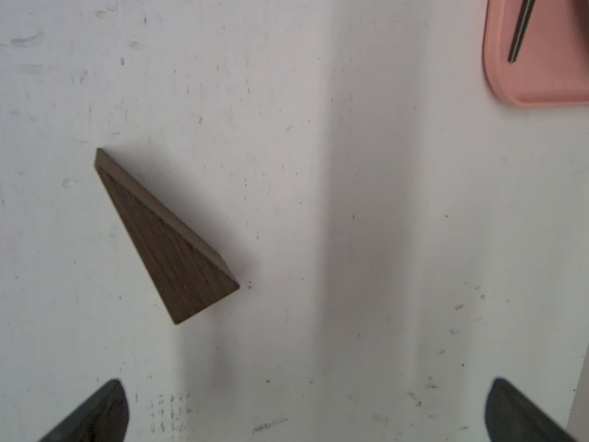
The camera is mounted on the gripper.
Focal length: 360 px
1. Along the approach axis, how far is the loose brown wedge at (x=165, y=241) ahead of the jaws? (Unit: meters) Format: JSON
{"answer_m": 0.038}
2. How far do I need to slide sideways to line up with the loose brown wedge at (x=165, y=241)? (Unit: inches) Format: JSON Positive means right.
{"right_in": -1.9}
